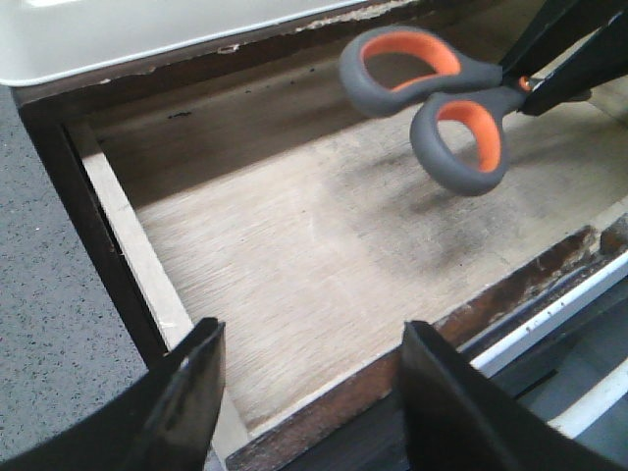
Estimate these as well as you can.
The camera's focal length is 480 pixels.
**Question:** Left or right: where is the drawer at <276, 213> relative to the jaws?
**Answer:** left

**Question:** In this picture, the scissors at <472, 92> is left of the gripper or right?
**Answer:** right

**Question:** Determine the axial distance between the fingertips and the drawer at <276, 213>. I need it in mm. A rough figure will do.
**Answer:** 150

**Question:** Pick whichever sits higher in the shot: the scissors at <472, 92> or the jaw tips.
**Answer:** the scissors at <472, 92>

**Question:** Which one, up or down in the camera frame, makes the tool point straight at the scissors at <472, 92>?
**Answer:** up

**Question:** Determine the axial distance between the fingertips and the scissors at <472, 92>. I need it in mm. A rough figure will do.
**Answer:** 122

